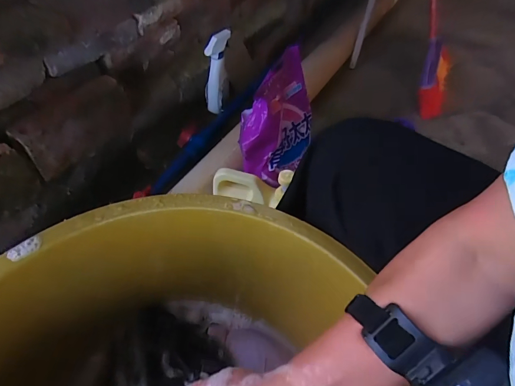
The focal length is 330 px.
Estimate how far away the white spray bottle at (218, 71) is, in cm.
87.6
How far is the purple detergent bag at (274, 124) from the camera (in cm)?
71.4
